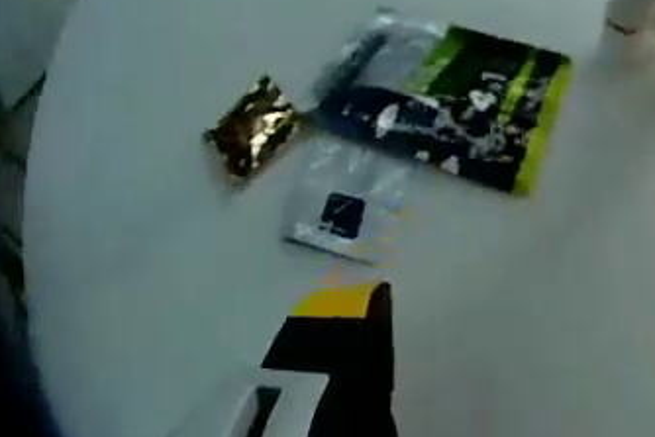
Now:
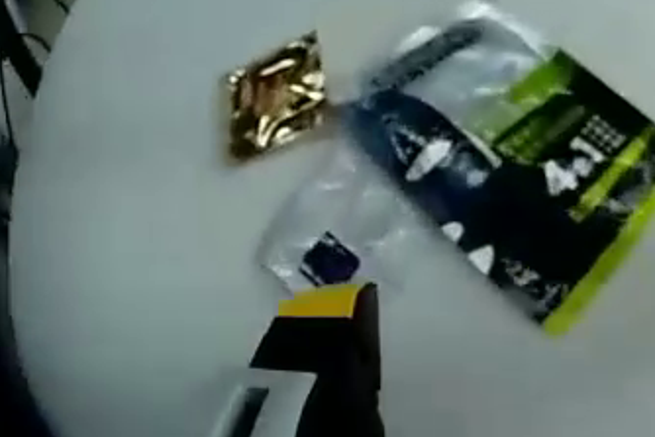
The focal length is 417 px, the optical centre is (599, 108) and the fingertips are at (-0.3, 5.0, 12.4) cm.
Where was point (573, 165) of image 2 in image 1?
[489, 88]
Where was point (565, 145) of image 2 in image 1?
[478, 79]
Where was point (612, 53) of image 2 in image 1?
[488, 13]
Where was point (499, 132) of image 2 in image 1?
[429, 85]
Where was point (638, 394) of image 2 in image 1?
[600, 225]
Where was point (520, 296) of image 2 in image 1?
[489, 178]
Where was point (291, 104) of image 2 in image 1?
[269, 127]
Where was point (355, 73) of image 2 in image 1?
[308, 90]
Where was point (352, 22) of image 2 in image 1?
[288, 60]
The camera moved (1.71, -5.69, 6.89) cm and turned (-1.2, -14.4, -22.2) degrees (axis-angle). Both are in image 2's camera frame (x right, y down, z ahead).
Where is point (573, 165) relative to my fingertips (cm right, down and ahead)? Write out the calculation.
Same point in image 1: (489, 88)
Lens distortion: small
With the camera's turn undone = (489, 88) rotated by (1.2, 14.4, 22.2) degrees = (610, 61)
Shift in y = 61 - 165 = -104 px
Pixels from centre = 61 - 108 = -47 px
Depth = (focal length * move down - pixels from centre * move ahead) / shift = (417 * (-5.69) - (-47) * 6.89) / (-104) = (-2372.73 - (-323.83)) / (-104) = -2048.9 / (-104) = 19.7 cm
Right of the camera = (x - centre x) * depth / focal length = (573 - 599) * 19.7 / 417 = -1.2 cm
Down from the camera = (y - centre y) * depth / focal length = (165 - 108) * 19.7 / 417 = 2.7 cm
Offset = (right, down, depth) - fingertips = (-1.2, 2.7, 19.7) - (-0.3, 5.0, 12.4) = (-0.9, -2.3, 7.3) cm
Between the fingers? no
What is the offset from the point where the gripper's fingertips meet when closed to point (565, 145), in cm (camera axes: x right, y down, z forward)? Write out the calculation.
Same point in image 1: (478, 79)
Lens distortion: small
With the camera's turn undone = (478, 79) rotated by (1.2, 14.4, 22.2) degrees = (604, 49)
Shift in y = 49 - 145 = -96 px
Pixels from centre = 49 - 108 = -59 px
Depth = (focal length * move down - pixels from centre * move ahead) / shift = (417 * (-5.69) - (-59) * 6.89) / (-96) = (-2372.73 - (-406.51)) / (-96) = -1966.22 / (-96) = 20.5 cm
Right of the camera = (x - centre x) * depth / focal length = (565 - 599) * 20.5 / 417 = -1.7 cm
Down from the camera = (y - centre y) * depth / focal length = (145 - 108) * 20.5 / 417 = 1.8 cm
Offset = (right, down, depth) - fingertips = (-1.7, 1.8, 20.5) - (-0.3, 5.0, 12.4) = (-1.4, -3.2, 8.1) cm
Between the fingers? no
